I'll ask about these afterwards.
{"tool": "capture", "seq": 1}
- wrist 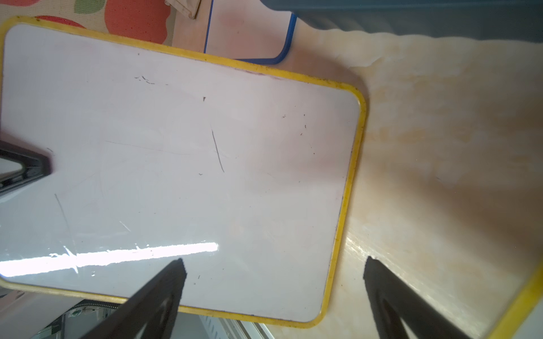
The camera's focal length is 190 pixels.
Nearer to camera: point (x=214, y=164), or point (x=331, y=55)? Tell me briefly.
Point (x=214, y=164) is nearer.
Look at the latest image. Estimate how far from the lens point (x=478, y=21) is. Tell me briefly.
It's 10 cm away.
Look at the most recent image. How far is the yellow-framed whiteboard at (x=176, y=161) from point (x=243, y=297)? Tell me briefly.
14 cm or so.
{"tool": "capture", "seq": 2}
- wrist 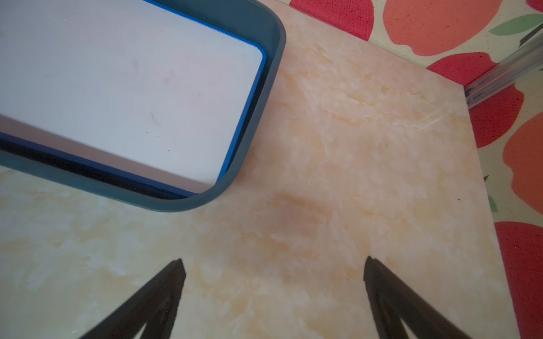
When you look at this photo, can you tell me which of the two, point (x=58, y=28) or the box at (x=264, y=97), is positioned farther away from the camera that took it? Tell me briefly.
My answer is point (x=58, y=28).
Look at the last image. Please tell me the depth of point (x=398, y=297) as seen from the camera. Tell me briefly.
It's 7 cm away.
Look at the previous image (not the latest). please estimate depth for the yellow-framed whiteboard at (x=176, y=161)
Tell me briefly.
Estimated at 16 cm.
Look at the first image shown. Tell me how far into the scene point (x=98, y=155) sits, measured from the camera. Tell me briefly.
Somewhere near 16 cm.
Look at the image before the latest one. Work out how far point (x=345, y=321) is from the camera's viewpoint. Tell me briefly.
That's 17 cm.
